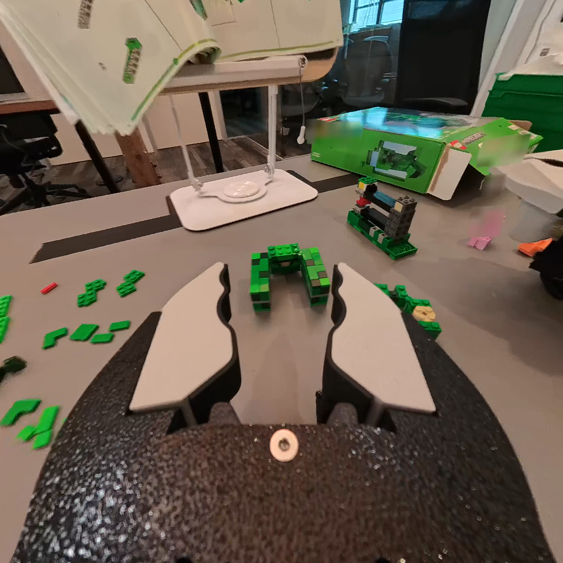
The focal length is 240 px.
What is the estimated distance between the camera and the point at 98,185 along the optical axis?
2306 mm

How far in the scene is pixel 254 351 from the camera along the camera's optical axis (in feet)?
0.64

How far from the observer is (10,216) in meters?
0.39

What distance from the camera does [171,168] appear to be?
257.1 centimetres

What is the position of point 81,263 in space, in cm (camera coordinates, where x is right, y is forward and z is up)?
(-24.5, 29.0, 2.3)

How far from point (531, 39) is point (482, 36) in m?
3.13

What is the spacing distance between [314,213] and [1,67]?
250.9 centimetres

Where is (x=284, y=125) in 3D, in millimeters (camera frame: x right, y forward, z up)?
(39, 2724, 1804)

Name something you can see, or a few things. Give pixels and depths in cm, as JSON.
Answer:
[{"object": "grey table", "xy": [152, 243], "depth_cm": 31.5}, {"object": "green arch build", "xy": [260, 276], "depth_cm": 20.9}]

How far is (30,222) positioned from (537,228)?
2.052 feet

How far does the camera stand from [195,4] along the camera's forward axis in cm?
21.7

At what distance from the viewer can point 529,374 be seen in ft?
0.56

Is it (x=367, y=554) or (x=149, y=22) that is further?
(x=149, y=22)

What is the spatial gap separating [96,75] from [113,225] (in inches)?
7.38

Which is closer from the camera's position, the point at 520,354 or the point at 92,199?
the point at 520,354

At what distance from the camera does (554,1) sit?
251.2cm

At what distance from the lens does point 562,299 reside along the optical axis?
0.706 feet

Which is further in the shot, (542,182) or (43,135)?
(43,135)
